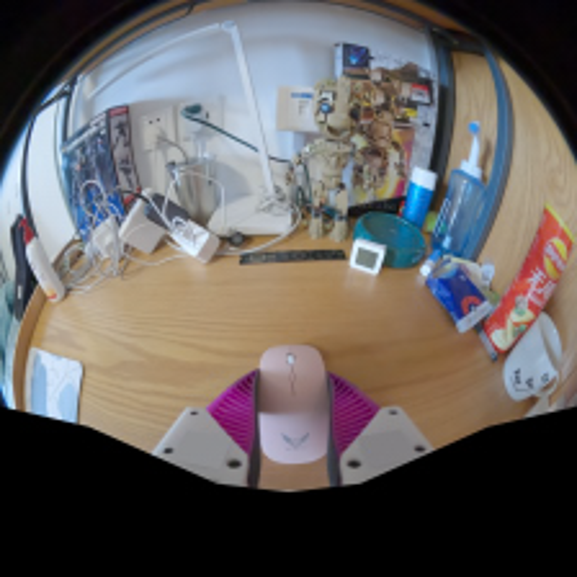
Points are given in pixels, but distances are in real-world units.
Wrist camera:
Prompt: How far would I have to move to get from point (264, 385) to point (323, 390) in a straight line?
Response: 0.041m

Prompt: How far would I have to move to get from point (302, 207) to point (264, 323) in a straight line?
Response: 0.230m

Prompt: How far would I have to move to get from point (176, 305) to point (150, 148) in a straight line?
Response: 0.355m

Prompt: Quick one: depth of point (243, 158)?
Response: 0.390m

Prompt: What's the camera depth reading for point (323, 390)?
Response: 0.144m

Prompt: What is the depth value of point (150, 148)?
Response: 0.334m

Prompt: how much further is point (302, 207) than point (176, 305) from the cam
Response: 0.113m

